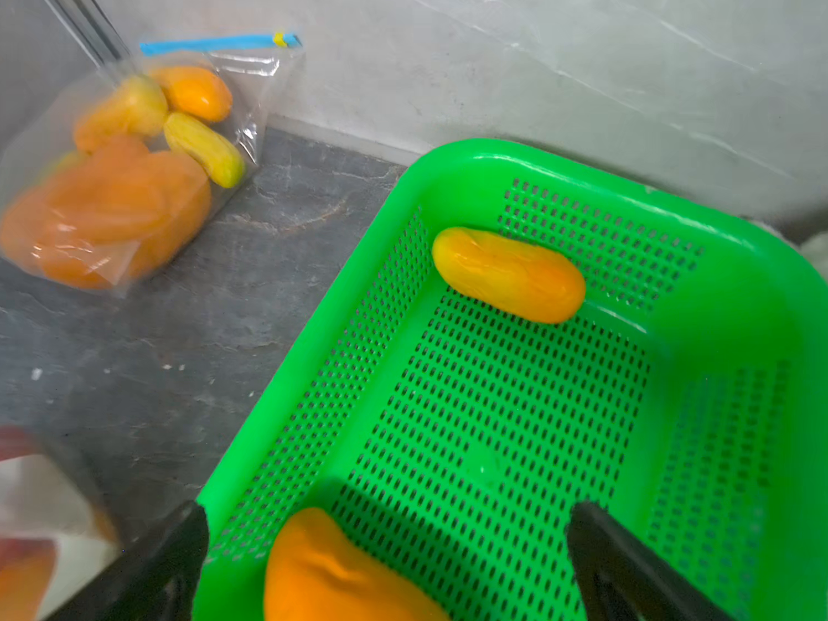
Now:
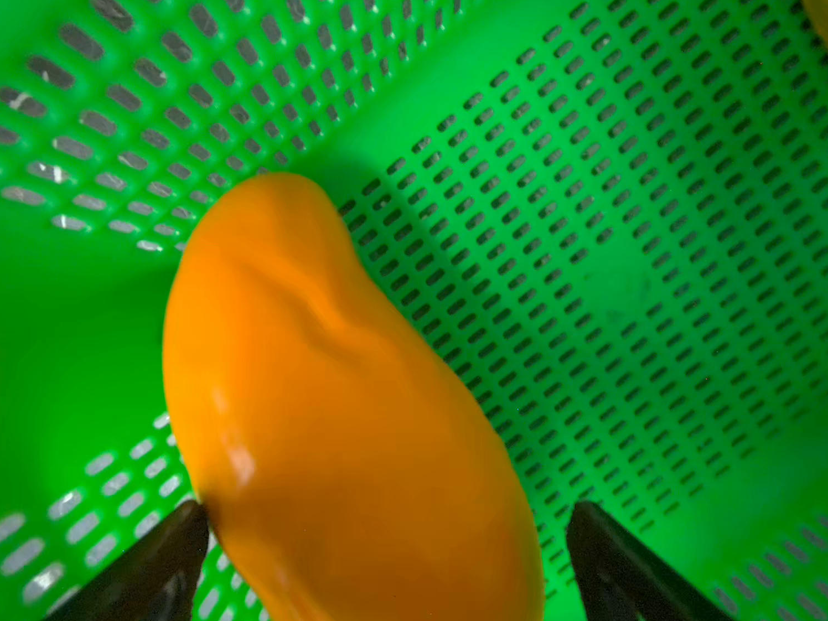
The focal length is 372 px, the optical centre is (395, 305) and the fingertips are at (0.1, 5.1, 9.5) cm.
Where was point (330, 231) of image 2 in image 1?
[327, 533]
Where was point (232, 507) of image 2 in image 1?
out of view
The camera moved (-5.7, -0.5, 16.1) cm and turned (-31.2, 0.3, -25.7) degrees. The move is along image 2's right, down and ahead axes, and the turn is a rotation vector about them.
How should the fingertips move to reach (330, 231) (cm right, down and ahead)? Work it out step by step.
In image 1: (327, 533)
Lens distortion: small, but non-square pixels can throw off triangulation
Estimated depth ≈ 11.3 cm
Right of the camera ≈ -2.0 cm
Down from the camera ≈ -2.1 cm
Offset = (right, down, depth) - fingertips = (-2.0, -2.1, 11.3) - (0.1, 5.1, 9.5) = (-2.1, -7.2, 1.8) cm
Would closing now pinch that exact spot? no
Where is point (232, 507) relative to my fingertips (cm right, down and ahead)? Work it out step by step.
In image 1: out of view, so can't triangulate
Estimated depth ≈ 8.9 cm
Right of the camera ≈ -3.9 cm
Down from the camera ≈ 4.5 cm
Offset = (right, down, depth) - fingertips = (-3.9, 4.5, 8.9) - (0.1, 5.1, 9.5) = (-4.0, -0.6, -0.6) cm
Would closing now pinch that exact spot? maybe
